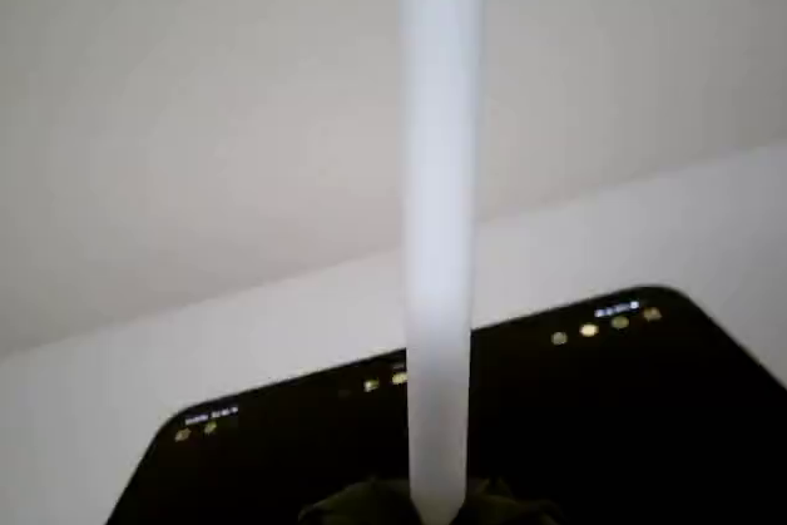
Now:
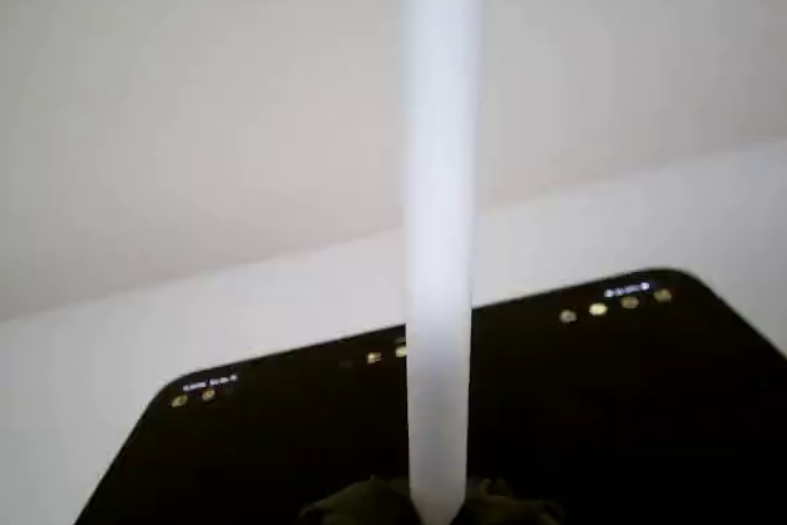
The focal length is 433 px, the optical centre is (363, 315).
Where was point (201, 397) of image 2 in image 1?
[203, 431]
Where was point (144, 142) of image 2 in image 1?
[141, 177]
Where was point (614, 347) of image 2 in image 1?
[607, 368]
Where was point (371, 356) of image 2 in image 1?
[368, 384]
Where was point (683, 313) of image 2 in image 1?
[673, 330]
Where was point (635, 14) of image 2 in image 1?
[615, 35]
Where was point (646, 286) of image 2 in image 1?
[635, 305]
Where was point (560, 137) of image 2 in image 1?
[547, 156]
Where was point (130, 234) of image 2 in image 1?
[130, 266]
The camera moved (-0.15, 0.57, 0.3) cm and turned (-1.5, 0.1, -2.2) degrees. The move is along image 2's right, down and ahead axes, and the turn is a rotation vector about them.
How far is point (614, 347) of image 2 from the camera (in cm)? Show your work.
In image 1: (607, 368)
Lens distortion: small
Corrected for the turn = (607, 368) rotated by (1.5, -0.1, 2.2) degrees = (603, 366)
Shift in y = 366 - 347 = 19 px
Pixels from centre = 366 - 315 = 51 px
Depth = (focal length * move down - pixels from centre * move ahead) / shift = (433 * 0.57 - 51 * 0.3) / 19 = (246.81 - 15.3) / 19 = 231.51 / 19 = 12.2 cm
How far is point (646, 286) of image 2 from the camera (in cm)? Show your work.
In image 1: (635, 305)
Lens distortion: small
Corrected for the turn = (635, 305) rotated by (1.5, -0.1, 2.2) degrees = (635, 304)
Shift in y = 304 - 286 = 18 px
Pixels from centre = 304 - 315 = -11 px
Depth = (focal length * move down - pixels from centre * move ahead) / shift = (433 * 0.57 - (-11) * 0.3) / 18 = (246.81 - (-3.3)) / 18 = 250.11 / 18 = 13.9 cm
